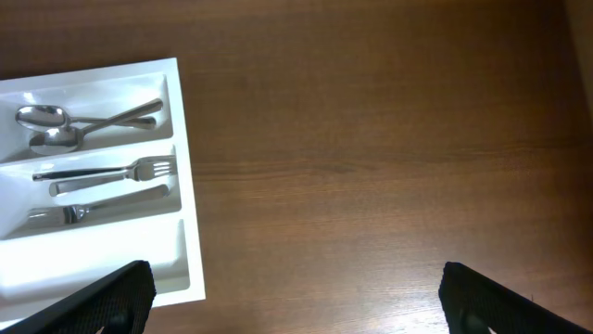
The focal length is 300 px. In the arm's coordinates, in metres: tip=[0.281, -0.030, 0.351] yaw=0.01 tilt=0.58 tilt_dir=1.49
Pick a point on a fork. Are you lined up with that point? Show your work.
Fork: pixel (157, 167)
Where the gripper would land: (280, 225)
Offset right in the picture ~ -0.184 m
Offset up in the picture ~ 0.084 m
Picture right, in the arm's axes = (cos(yaw), sin(yaw)) = (cos(0.01), sin(0.01)) = (1.000, 0.010)
Picture up, in the arm's axes = (-sin(yaw), cos(yaw)) = (-0.010, 1.000)
Move = offset right * picture right + offset up * picture up = -0.184 * (1.000, 0.010) + 0.084 * (-0.010, 1.000) = (-0.185, 0.082) m
Goal = tip + move = (0.281, -0.030) + (-0.185, 0.082) = (0.096, 0.052) m
Length of the move = sqrt((-0.185)**2 + 0.082**2) = 0.202 m
Lined up (within 0.02 m)? 0.202 >= 0.02, so no
